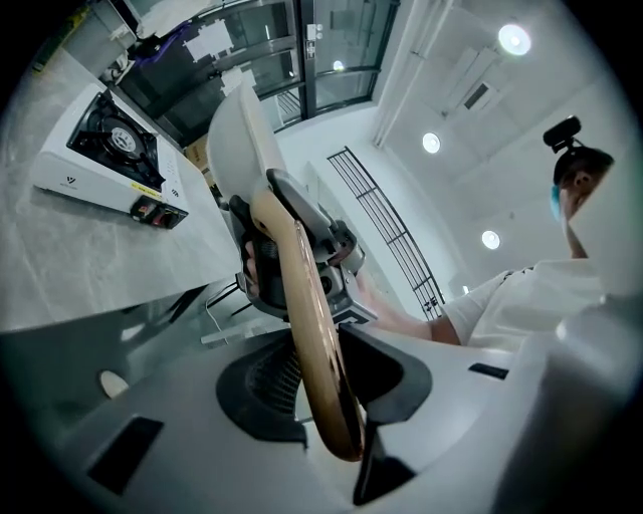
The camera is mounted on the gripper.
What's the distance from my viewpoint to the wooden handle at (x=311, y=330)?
0.08 m
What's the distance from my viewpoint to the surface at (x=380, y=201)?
3.82 m
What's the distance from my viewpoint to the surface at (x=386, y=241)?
3.80 m
